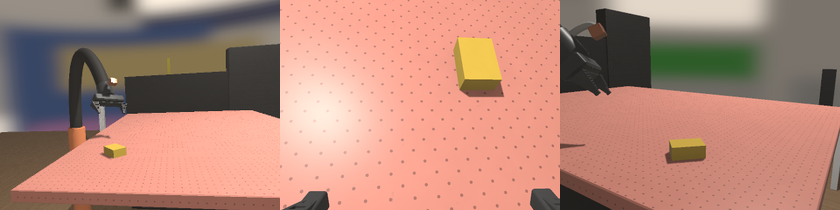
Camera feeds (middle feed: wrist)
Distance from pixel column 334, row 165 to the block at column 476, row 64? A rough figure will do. About 20 cm apart.
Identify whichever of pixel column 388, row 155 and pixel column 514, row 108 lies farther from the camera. Pixel column 514, row 108 is more distant.
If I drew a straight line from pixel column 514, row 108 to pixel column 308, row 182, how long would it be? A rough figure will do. They're about 25 cm apart.
